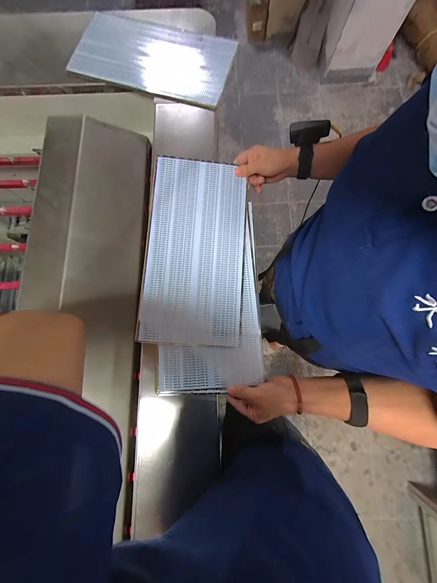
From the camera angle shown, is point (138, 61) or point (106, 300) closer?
point (106, 300)

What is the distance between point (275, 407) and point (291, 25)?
2416mm

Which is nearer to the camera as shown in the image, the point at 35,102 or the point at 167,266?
the point at 167,266

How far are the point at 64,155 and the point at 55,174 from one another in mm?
45

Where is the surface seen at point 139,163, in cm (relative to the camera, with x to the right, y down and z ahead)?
(-20.1, -32.6, 54.4)

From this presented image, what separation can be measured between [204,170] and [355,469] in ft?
5.187

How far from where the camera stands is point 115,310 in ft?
1.638

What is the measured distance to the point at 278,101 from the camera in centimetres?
160.6

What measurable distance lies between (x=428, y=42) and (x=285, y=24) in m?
1.069

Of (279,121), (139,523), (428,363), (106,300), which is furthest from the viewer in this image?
(279,121)

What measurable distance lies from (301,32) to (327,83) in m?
0.441

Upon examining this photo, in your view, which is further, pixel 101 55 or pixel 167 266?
pixel 101 55

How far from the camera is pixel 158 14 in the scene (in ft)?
1.902

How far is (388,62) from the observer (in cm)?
152.5

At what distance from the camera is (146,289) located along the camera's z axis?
41.2cm

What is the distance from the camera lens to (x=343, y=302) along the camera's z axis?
23.2cm

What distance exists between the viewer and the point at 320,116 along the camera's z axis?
1.484m

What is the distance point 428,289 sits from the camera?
0.528 feet

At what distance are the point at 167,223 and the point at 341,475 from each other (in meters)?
1.582

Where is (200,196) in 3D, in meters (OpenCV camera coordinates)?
(-0.037, -0.195, 0.440)

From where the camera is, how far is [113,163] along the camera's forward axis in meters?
0.509

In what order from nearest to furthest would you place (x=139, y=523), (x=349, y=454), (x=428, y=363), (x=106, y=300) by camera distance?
(x=428, y=363)
(x=139, y=523)
(x=106, y=300)
(x=349, y=454)

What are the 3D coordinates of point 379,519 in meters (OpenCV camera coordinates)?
(0.853, 1.206, 1.134)
